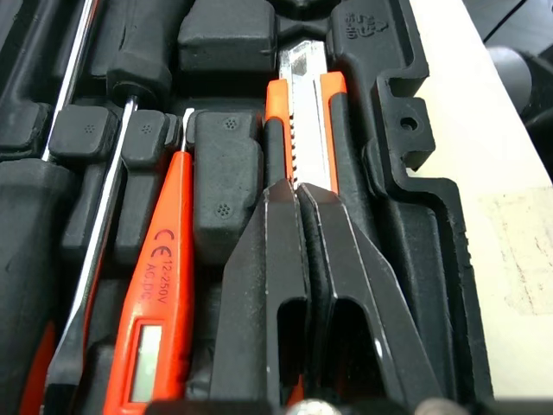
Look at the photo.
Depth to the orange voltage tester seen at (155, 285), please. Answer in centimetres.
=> Estimated at 9.0 cm.
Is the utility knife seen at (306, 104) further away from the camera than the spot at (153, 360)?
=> yep
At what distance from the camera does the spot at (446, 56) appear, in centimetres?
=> 15.2 cm.
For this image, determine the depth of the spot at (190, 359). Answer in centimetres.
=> Depth: 9.0 cm.
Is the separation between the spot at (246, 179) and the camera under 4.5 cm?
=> nope
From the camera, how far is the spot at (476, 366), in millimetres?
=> Estimated at 77 mm.
